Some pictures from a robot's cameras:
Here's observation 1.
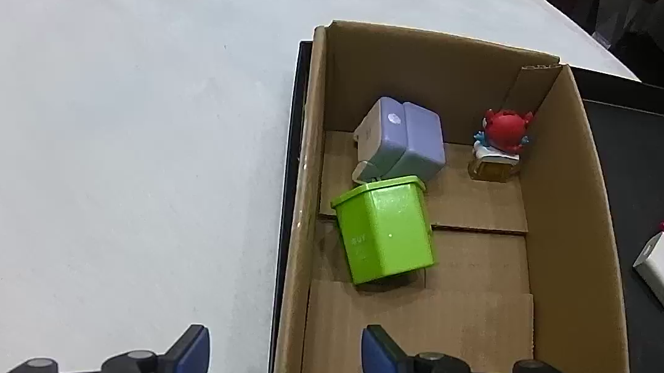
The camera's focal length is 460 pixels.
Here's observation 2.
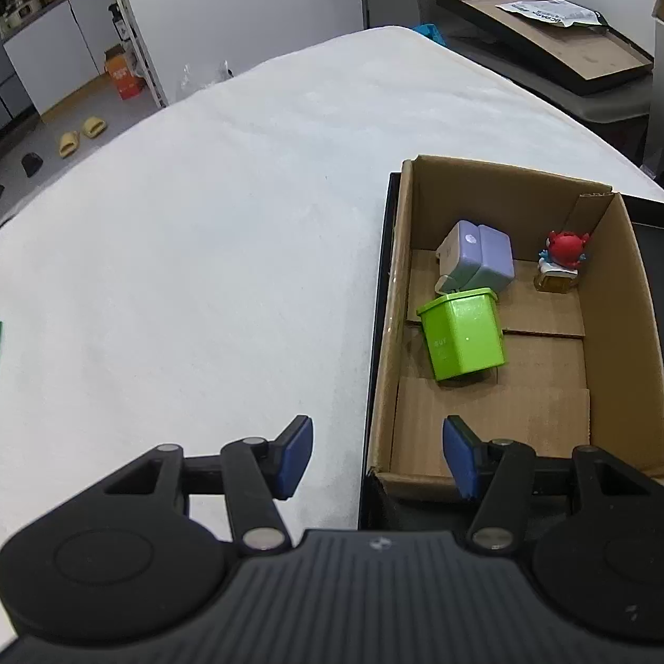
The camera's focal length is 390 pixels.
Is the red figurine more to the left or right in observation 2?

Right.

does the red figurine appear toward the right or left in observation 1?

Right.

